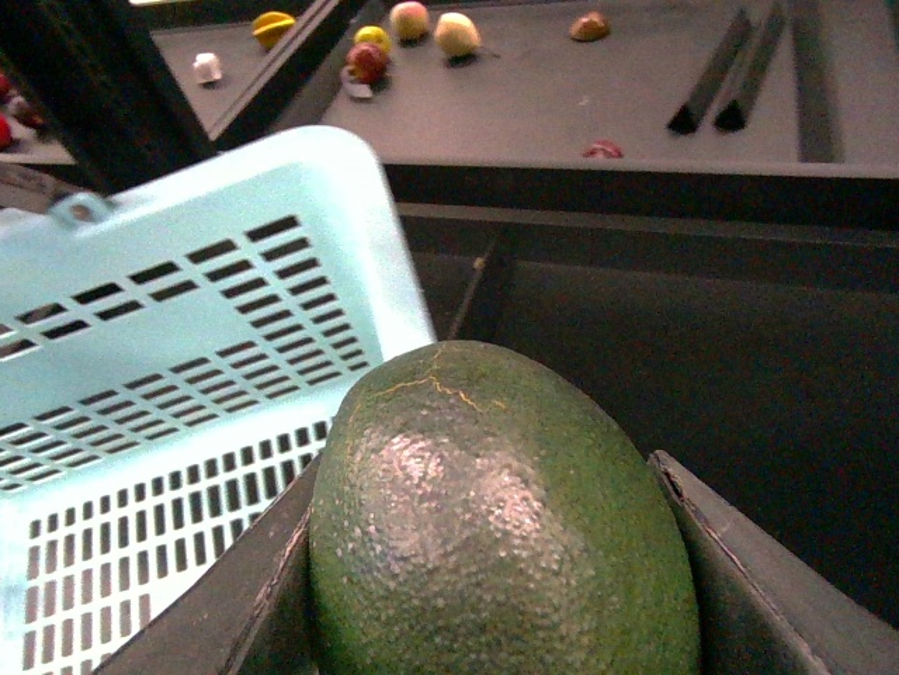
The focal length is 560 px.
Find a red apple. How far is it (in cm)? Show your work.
Pixel: (367, 59)
Endpoints: (352, 47), (381, 76)
Size in the image = √((381 - 352)² + (76 - 47)²) = 41 px
True size ≈ 7.7 cm
Distance = focal length · true size / size in the image = 560 · 7.7 / 41 = 105.2 cm
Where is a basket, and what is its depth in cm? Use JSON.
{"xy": [194, 317], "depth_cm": 29.5}
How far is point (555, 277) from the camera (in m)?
0.732
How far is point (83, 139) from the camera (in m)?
0.820
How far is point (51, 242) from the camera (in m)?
0.238
